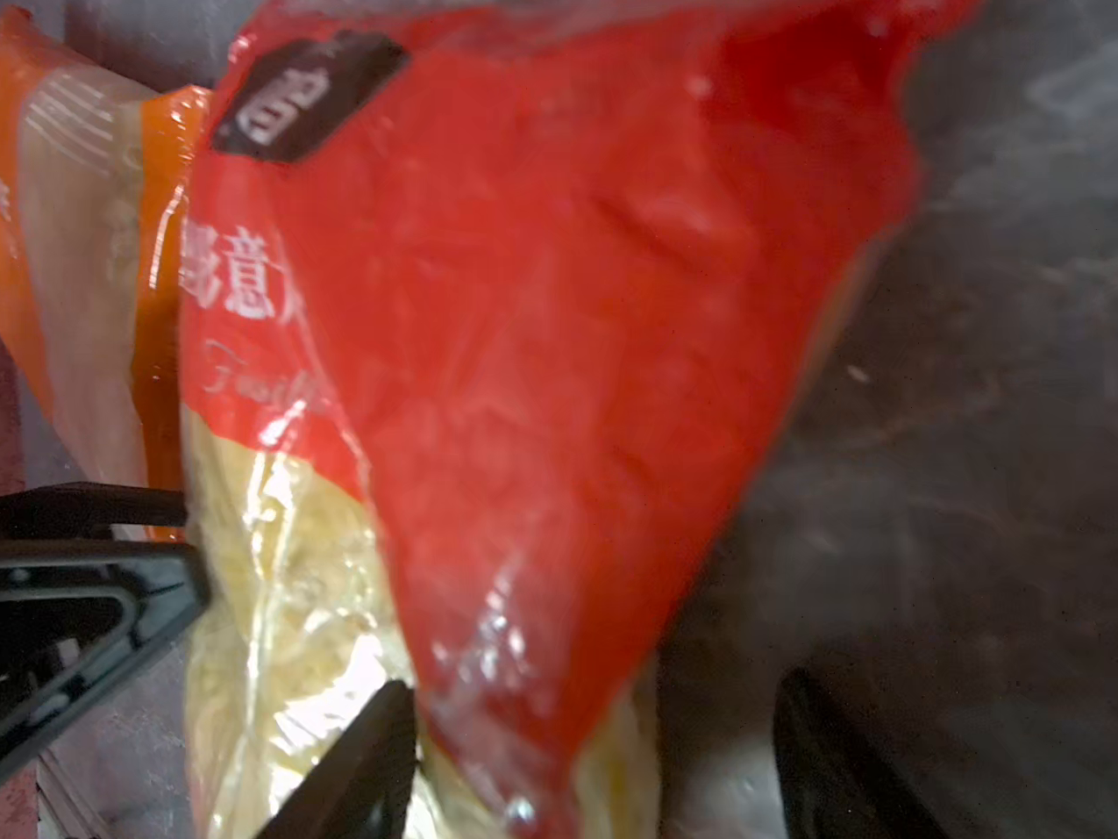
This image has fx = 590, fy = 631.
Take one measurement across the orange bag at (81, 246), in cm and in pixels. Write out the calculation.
Physical size ~ 15.7 cm
Opposite edges: (68, 448), (94, 65)
Size in the image = sqrt((94 - 68)**2 + (448 - 65)**2) = 384 px
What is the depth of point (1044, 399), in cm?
7.5
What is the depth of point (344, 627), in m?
0.101
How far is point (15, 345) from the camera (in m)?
0.307
